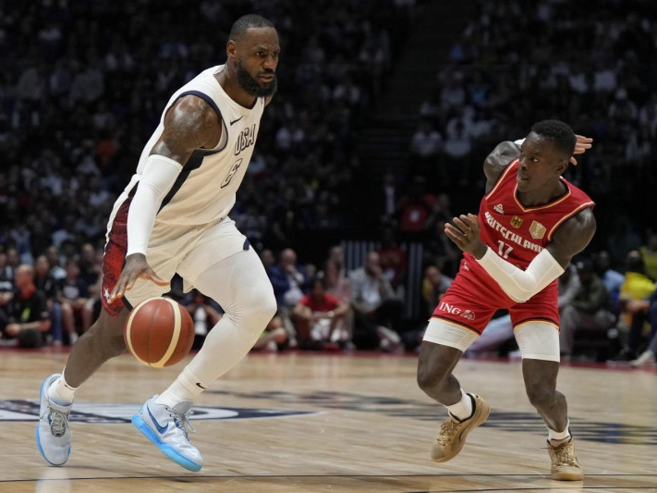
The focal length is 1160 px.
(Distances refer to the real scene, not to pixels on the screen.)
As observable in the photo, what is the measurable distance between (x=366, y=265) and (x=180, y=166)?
37.9 feet

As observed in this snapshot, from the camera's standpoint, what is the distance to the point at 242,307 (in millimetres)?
5308

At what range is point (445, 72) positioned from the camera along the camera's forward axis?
2030 cm

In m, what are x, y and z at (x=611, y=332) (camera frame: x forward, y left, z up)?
(14.83, -3.62, -1.10)

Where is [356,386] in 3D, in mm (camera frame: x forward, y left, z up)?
(10649, -255, -1284)

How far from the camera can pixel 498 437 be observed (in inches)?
277

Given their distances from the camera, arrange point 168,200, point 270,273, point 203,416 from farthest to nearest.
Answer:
point 270,273 > point 203,416 > point 168,200

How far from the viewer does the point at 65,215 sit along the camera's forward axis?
19.0 m

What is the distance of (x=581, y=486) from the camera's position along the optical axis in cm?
520

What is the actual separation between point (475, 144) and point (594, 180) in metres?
2.13

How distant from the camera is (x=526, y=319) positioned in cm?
575

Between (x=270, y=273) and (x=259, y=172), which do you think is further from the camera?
(x=259, y=172)

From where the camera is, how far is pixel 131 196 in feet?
17.6

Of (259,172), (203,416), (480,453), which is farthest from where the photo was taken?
(259,172)

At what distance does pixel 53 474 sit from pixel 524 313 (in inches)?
94.1

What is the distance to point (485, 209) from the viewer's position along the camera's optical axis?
5.95 metres

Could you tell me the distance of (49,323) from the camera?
15420 millimetres

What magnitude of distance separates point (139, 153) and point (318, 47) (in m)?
4.17

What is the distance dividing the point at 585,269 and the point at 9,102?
1235 centimetres

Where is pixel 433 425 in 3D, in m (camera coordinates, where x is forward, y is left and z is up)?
(7.55, -0.69, -1.17)

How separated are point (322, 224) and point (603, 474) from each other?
12.9 metres

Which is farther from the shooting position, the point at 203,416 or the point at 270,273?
the point at 270,273

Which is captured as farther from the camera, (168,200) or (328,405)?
(328,405)
